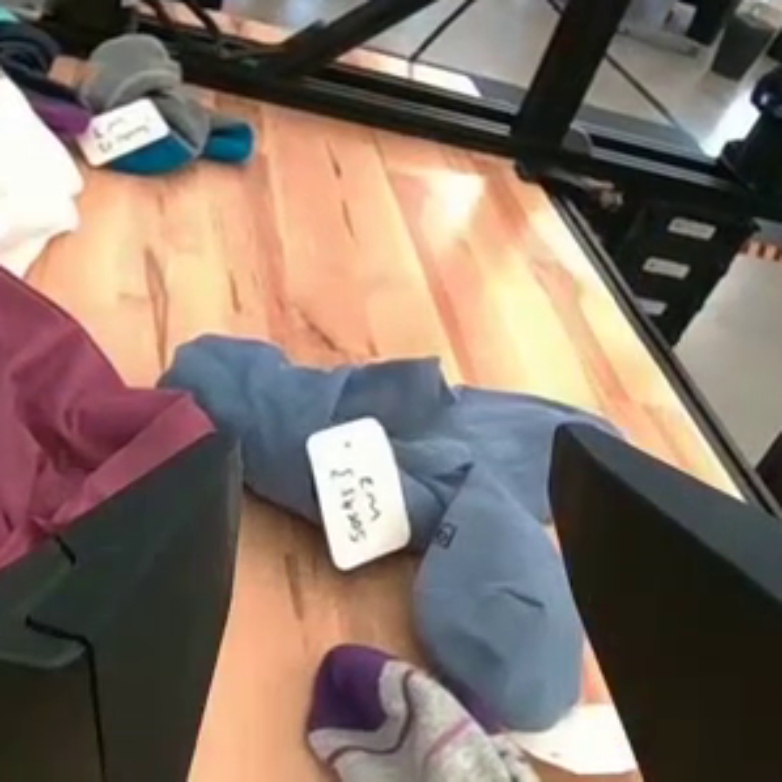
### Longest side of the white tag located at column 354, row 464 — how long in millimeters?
~50 millimetres

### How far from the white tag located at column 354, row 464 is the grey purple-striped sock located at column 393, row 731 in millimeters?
~101 millimetres

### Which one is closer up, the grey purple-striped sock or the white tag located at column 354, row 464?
The grey purple-striped sock

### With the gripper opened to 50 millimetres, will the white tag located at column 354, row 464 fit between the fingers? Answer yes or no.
Yes

